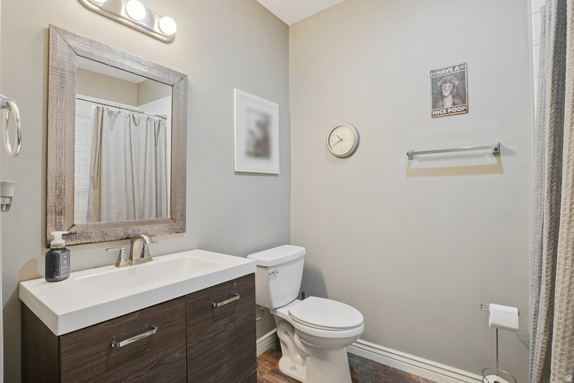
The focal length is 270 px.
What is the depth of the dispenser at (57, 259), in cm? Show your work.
Edge pixels: (57, 231), (57, 281)
Physical size ≈ 19.7 cm
Apparent size = 281 - 231 = 50 px
Depth = focal length · physical size / apparent size = 270 · 19.7 / 50 = 106.4 cm
